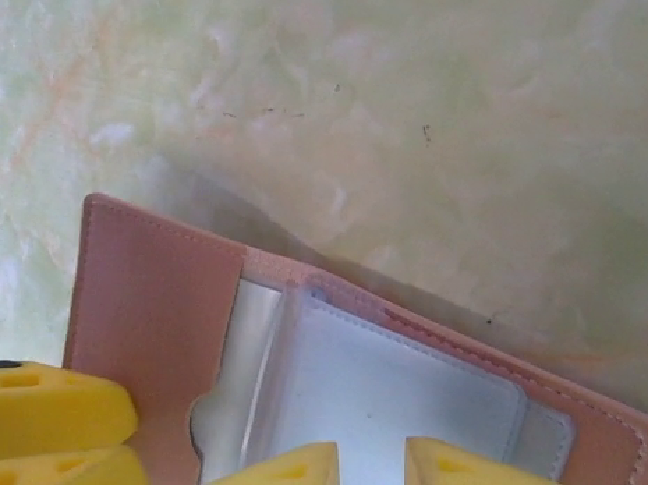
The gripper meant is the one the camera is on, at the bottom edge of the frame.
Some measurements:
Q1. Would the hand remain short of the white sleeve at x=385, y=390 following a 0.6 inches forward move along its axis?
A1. yep

